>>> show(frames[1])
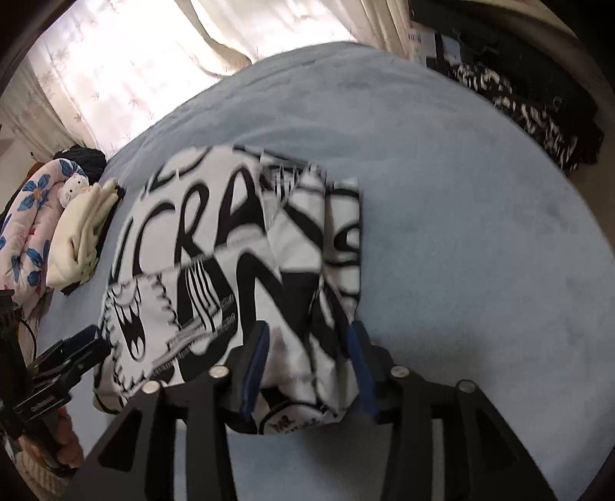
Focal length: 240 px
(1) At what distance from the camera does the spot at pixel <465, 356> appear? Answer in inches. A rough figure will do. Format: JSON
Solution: {"value_in": 5}
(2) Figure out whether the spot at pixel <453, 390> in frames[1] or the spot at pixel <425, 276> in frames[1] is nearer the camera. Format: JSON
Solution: {"value": "spot at pixel <453, 390> in frames[1]"}
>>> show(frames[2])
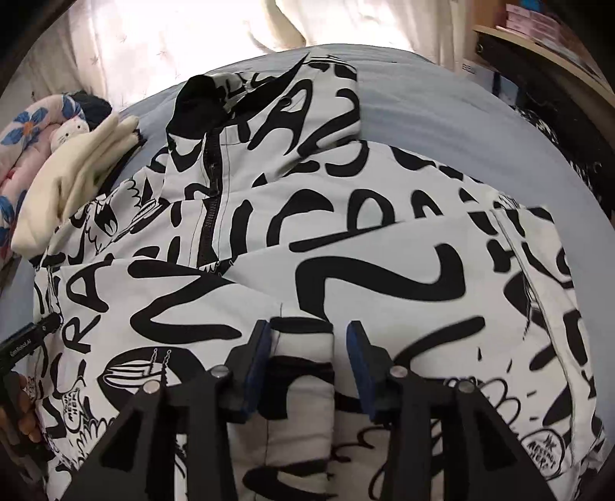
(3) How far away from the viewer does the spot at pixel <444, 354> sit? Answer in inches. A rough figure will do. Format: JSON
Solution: {"value_in": 4}
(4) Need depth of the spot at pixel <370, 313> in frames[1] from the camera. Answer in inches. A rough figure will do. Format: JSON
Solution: {"value_in": 7}
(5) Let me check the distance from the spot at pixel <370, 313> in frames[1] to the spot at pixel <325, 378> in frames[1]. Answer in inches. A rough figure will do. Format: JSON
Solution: {"value_in": 3}
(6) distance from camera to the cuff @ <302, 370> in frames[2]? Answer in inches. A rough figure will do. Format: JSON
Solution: {"value_in": 4}
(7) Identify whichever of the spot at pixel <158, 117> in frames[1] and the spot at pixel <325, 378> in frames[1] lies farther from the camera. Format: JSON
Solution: {"value": "spot at pixel <158, 117> in frames[1]"}
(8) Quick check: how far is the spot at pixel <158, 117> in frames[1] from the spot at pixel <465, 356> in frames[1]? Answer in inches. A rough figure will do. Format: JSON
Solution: {"value_in": 56}
